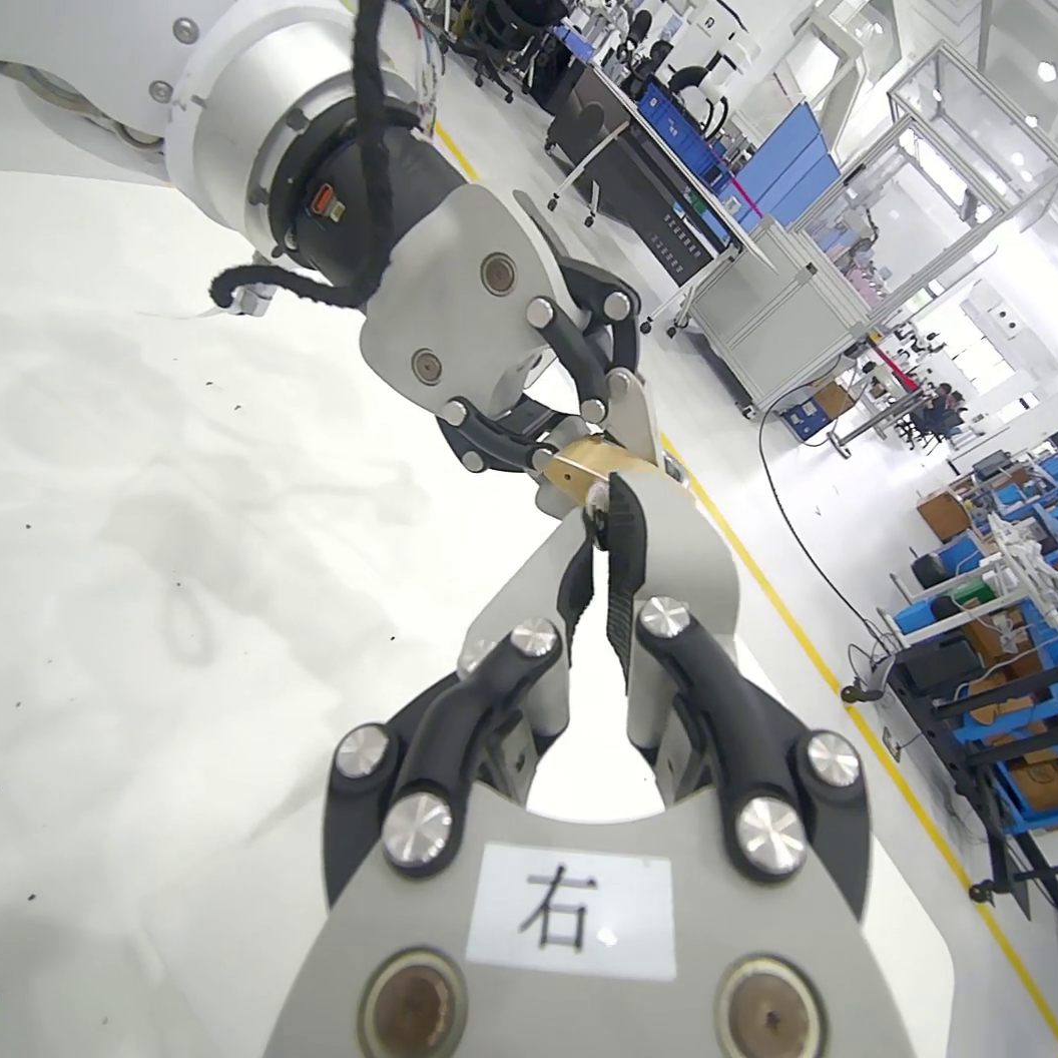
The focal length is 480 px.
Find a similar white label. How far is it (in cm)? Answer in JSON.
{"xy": [596, 938], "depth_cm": 5.3}
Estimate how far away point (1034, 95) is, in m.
4.43
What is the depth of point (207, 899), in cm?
18.0
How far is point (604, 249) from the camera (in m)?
3.42
